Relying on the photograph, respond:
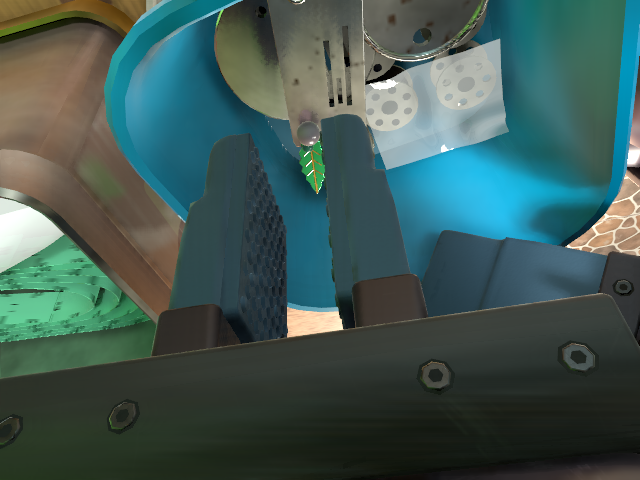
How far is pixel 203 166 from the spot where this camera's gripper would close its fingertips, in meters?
0.034

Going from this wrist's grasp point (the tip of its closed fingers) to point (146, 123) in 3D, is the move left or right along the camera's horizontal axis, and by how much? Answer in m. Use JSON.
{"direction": "left", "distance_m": 0.039}

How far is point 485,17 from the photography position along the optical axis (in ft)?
0.522

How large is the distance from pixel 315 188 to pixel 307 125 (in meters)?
0.034

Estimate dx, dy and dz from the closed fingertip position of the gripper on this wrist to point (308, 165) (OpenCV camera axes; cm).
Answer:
(0.1, -1.2, 5.1)

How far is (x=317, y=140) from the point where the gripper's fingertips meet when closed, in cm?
4.0

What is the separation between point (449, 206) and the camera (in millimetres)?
180

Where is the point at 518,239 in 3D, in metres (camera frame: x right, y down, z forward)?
(0.062, 0.000, 0.149)

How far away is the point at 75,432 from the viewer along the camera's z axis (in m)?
0.066

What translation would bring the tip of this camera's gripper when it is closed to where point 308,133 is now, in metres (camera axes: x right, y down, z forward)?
(0.001, -0.020, 0.032)

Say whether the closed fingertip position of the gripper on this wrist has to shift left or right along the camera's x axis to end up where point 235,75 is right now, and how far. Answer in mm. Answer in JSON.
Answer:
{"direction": "left", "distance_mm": 22}

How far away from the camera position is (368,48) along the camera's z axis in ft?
0.494

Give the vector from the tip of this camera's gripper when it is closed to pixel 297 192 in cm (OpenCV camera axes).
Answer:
(-0.4, -0.3, 6.7)

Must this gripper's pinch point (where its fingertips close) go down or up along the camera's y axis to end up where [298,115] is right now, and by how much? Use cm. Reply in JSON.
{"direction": "up", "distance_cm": 2.7}

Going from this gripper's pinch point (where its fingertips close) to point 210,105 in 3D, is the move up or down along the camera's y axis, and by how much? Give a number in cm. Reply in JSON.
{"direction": "up", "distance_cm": 2.7}

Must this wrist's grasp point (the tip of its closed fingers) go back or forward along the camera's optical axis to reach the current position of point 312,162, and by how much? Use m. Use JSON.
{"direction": "forward", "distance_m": 0.049}

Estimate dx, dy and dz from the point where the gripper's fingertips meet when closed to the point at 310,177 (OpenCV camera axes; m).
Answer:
(0.001, -0.008, 0.056)

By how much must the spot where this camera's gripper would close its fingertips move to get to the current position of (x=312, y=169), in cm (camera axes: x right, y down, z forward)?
(0.2, -1.1, 5.2)
